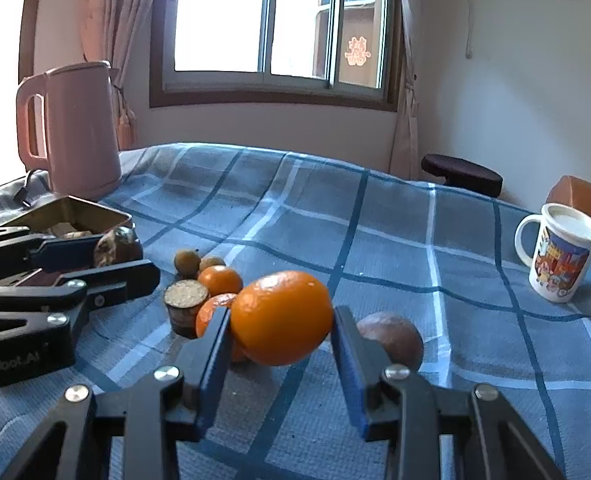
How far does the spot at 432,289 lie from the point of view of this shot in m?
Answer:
~0.28 m.
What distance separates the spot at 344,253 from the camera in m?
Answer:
~0.34 m.
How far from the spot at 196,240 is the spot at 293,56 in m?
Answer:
~1.61 m.
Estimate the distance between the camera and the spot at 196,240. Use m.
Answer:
~0.33 m.
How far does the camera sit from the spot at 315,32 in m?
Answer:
~1.56 m.
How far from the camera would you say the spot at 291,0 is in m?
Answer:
~1.35 m.
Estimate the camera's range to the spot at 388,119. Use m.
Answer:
~2.19 m.
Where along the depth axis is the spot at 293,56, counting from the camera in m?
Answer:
~1.55 m.
